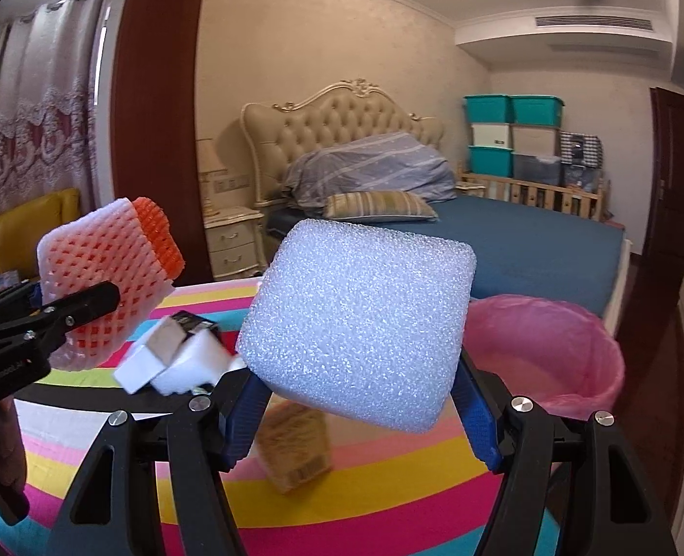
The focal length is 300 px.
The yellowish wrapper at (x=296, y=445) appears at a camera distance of 174 mm.
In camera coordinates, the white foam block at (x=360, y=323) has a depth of 89 mm.
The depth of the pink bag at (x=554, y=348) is 363 mm.
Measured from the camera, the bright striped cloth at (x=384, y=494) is 183 mm away.
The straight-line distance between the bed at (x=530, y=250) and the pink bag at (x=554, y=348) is 800 mm.
